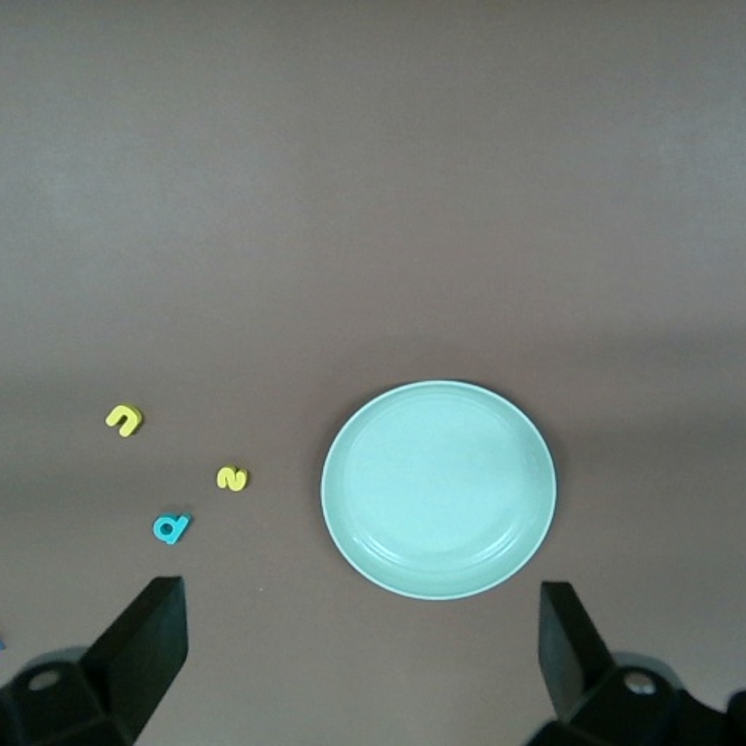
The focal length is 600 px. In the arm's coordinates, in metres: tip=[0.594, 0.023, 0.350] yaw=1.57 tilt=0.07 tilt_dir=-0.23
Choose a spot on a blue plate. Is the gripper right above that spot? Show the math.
Blue plate: pixel (440, 474)
Where the gripper would land: (397, 369)
Offset right in the picture: about 0.036 m
Offset up in the picture: about -0.094 m
Picture right, in the arm's axes = (cos(yaw), sin(yaw)) = (cos(1.57), sin(1.57)) = (0.001, 1.000)
Picture up, in the arm's axes = (-sin(yaw), cos(yaw)) = (-1.000, 0.001)
Move = offset right * picture right + offset up * picture up = 0.036 * (0.001, 1.000) + (-0.094) * (-1.000, 0.001) = (0.094, 0.036) m
New position = tip + move = (0.594, 0.023) + (0.094, 0.036) = (0.688, 0.059) m
Length of the move = sqrt(0.094^2 + 0.036^2) = 0.101 m
Lined up (within 0.02 m)? 0.101 >= 0.02, so no
